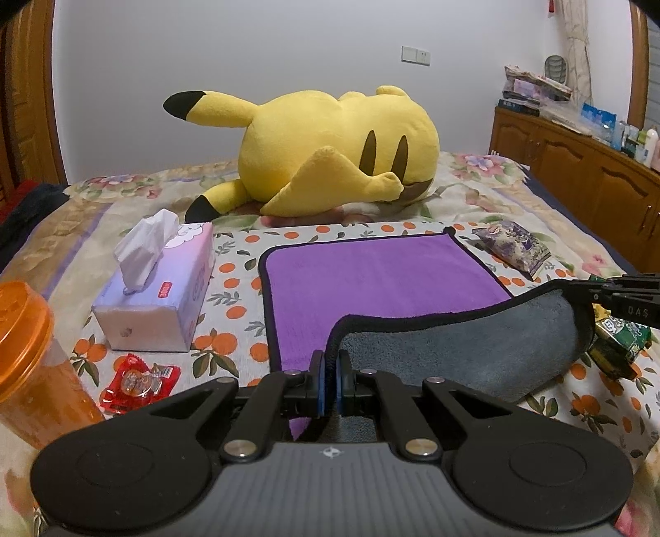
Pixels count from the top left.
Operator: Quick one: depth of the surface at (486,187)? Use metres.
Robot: 0.753 metres or so.
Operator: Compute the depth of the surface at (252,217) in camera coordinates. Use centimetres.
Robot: Estimated at 50.6 centimetres.
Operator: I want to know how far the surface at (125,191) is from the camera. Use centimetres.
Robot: That's 58.7 centimetres.
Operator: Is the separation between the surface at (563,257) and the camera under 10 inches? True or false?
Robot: False.
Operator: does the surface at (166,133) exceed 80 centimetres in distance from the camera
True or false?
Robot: True.
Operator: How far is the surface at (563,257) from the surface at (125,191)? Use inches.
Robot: Around 37.9 inches, point to point.
